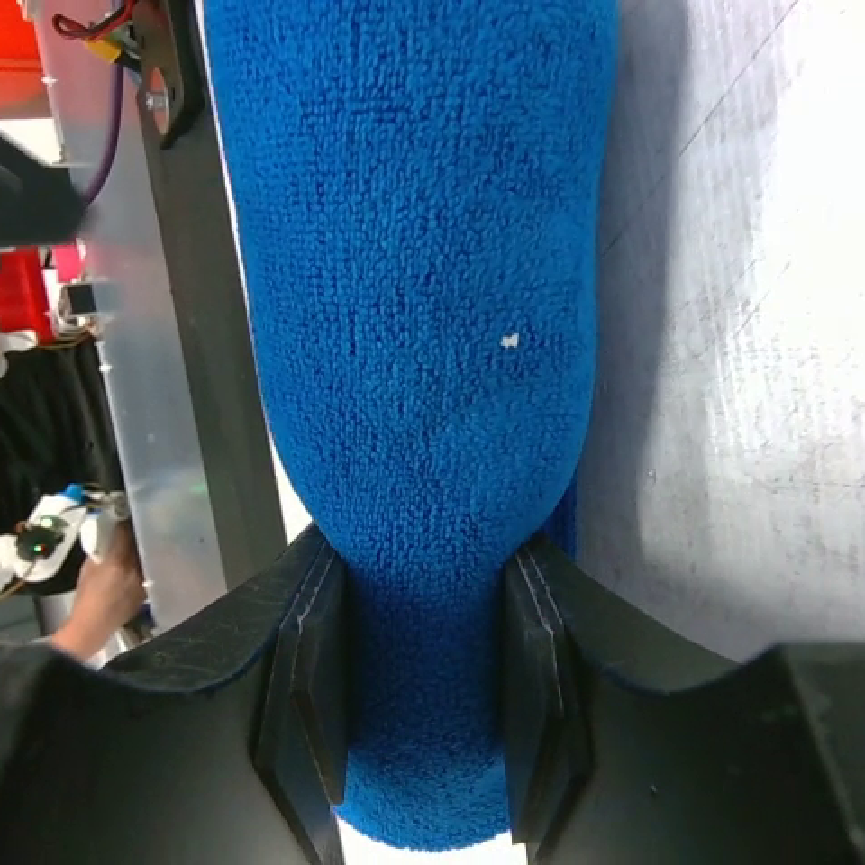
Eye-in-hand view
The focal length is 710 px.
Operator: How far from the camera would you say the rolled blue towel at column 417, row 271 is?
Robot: 9.2cm.
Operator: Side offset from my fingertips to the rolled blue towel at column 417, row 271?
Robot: 0.1cm right.
